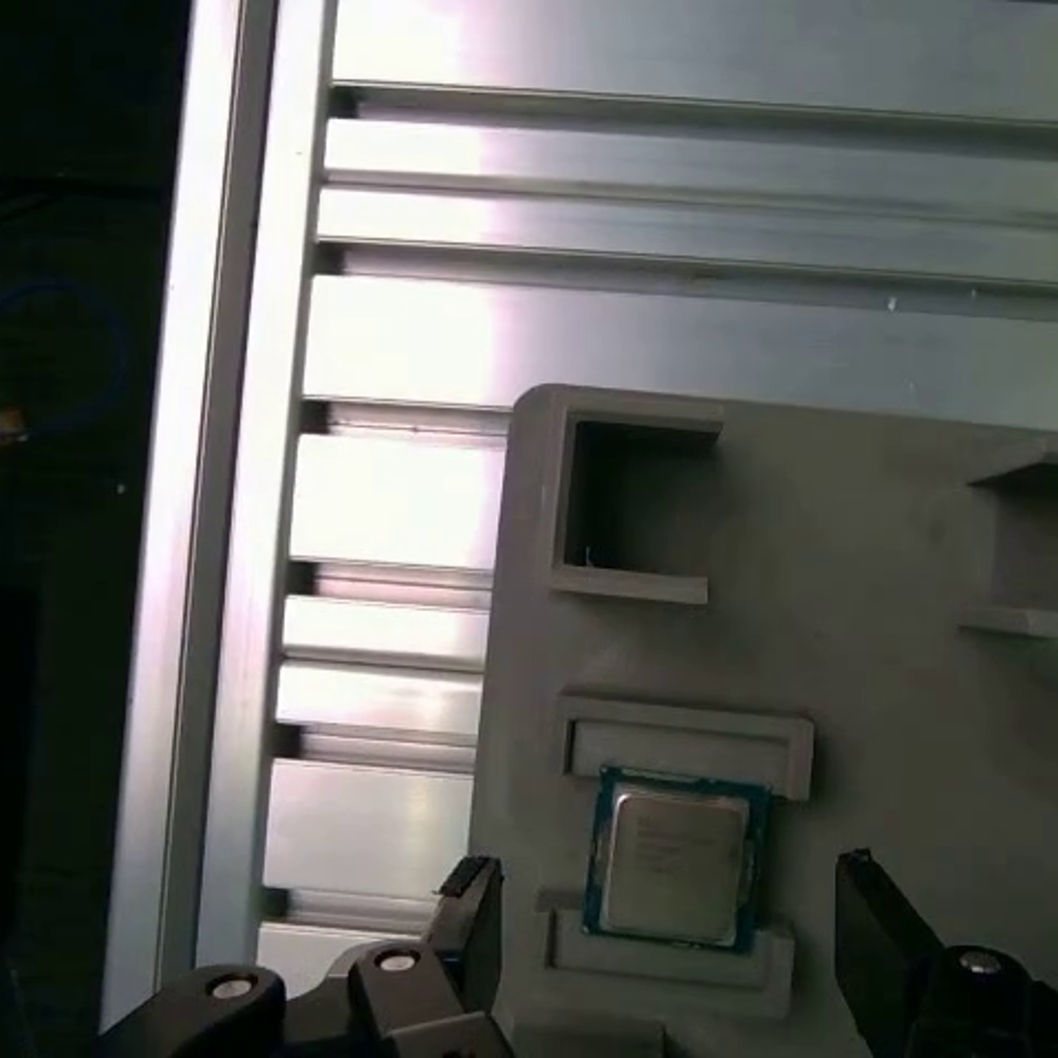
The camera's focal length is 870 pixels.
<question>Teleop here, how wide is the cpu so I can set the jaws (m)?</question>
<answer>roughly 0.038 m</answer>
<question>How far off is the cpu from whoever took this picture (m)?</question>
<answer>roughly 0.188 m</answer>
